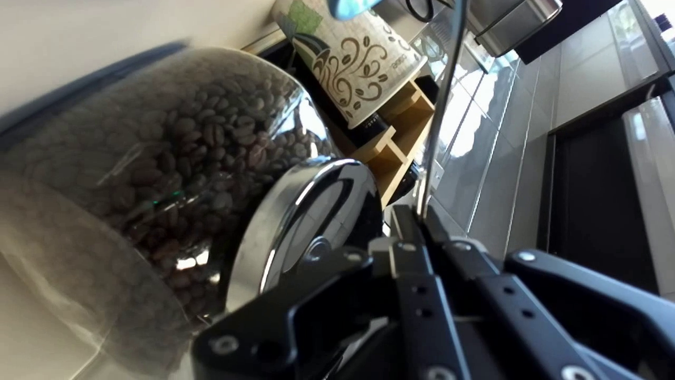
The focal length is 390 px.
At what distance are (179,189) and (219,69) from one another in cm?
7.6

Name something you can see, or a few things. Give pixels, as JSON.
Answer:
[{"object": "spoon", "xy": [441, 113]}]

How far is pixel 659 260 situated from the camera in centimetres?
61.0

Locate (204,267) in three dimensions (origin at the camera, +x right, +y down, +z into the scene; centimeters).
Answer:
(-5.7, 3.2, 16.3)

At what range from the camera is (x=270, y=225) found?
16.2 centimetres

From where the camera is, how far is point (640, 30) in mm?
1249

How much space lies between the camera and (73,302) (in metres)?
0.173

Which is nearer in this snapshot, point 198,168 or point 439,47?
point 198,168

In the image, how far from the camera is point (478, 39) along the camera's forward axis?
628mm

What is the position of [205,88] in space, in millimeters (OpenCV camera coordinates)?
(-65, -49, 187)

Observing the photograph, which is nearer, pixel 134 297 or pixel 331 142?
pixel 134 297

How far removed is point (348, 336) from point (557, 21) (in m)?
0.895

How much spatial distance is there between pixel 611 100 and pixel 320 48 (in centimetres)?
105.8

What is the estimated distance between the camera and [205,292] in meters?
0.165

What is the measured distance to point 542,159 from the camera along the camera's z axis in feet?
3.516

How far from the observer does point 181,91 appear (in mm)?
181

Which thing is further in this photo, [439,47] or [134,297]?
[439,47]

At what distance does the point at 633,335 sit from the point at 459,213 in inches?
24.35
